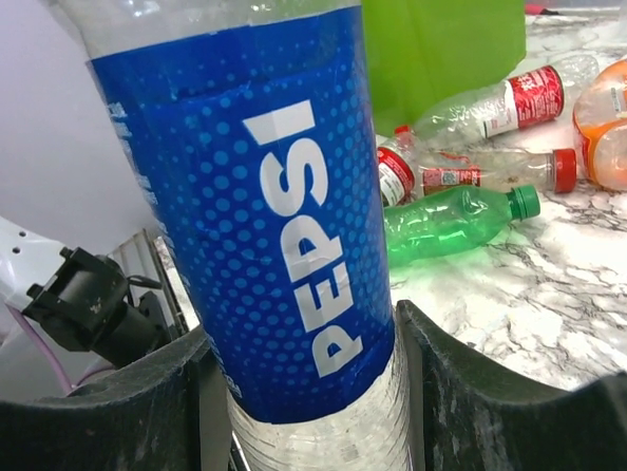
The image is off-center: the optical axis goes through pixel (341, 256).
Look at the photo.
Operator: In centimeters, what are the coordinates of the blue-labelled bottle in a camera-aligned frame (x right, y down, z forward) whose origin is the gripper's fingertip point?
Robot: (-1.0, -4.4, -8.5)
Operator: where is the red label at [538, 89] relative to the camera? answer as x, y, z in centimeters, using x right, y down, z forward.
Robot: (21.5, -18.2, 44.5)
